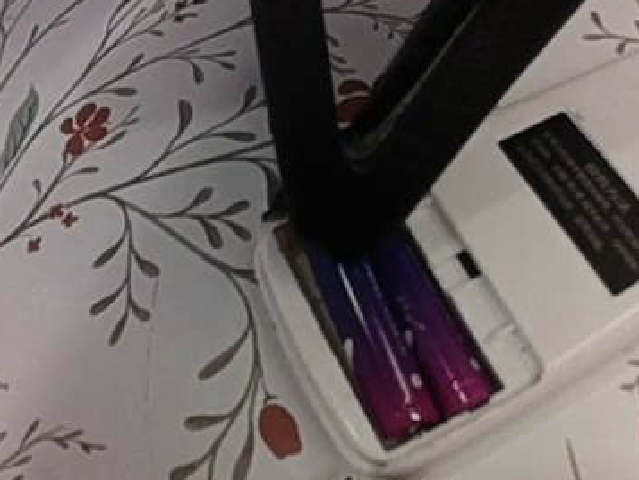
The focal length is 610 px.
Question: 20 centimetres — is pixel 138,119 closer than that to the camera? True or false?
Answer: true

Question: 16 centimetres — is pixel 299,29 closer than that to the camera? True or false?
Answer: true

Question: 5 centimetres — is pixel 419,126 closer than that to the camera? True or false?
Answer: false

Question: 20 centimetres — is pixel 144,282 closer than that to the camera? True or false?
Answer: true

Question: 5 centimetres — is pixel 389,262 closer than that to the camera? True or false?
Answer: false

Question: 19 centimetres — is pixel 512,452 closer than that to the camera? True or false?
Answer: true

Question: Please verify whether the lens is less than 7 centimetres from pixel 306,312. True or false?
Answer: false

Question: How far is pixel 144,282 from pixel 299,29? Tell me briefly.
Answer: About 7 centimetres.

